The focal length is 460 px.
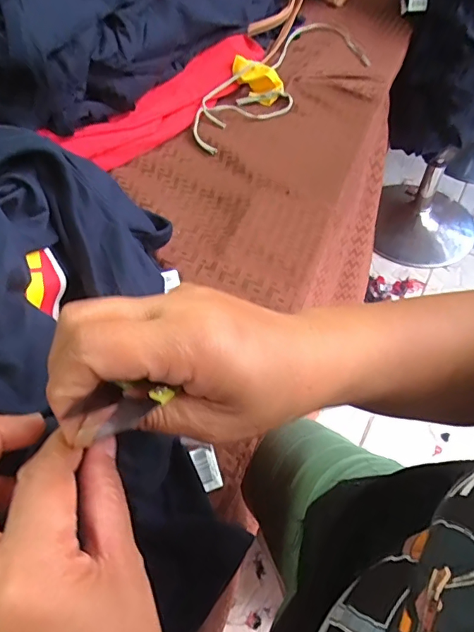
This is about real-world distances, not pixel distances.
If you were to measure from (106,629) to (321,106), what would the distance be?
730 millimetres

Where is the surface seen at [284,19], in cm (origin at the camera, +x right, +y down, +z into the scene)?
(8.9, -55.4, 85.8)

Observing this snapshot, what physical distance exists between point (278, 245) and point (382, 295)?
91.3cm

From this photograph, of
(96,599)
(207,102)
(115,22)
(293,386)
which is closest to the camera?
(96,599)

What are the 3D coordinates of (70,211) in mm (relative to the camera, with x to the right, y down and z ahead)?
(-118, -73, 324)

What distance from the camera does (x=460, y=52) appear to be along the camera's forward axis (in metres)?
0.887

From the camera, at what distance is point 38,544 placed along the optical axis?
0.138m

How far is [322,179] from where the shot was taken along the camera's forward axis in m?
0.573

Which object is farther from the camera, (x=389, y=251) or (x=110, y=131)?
(x=389, y=251)

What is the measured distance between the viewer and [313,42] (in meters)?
0.837

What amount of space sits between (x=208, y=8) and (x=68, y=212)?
533 millimetres

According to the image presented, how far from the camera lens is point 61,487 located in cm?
15.7

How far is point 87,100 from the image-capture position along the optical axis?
55.4cm

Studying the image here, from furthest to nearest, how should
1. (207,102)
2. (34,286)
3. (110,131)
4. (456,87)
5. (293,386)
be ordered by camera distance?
(456,87), (207,102), (110,131), (34,286), (293,386)

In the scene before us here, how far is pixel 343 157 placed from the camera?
60.9 centimetres

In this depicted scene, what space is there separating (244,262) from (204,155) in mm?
229

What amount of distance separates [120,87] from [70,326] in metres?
0.508

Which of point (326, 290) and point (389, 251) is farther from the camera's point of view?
point (389, 251)

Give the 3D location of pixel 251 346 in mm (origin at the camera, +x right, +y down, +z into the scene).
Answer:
(6, 12, 175)

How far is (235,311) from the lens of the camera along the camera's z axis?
0.185 m

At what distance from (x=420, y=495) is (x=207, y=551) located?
170 mm

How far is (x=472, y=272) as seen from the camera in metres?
1.441

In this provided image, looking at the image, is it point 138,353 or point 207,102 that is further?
point 207,102
